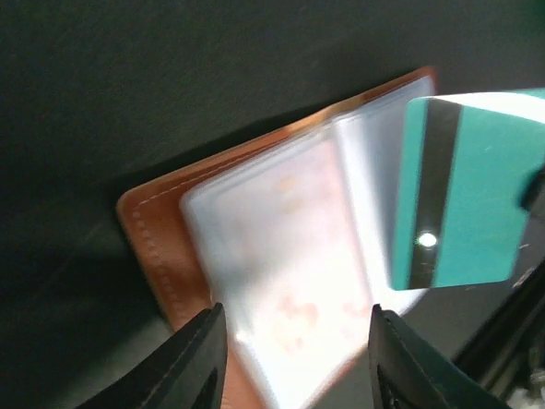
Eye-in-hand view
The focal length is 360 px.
If a cloth were dragged sideways across the view toward the right, which would be the final one it met, the leather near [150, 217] or the thin credit card near [476, 148]?
Answer: the thin credit card
If you tore the picture into two strips with a vertical tear separating the thin credit card near [476, 148] from the leather, which strip would the leather be on, the right or left strip?
Answer: left
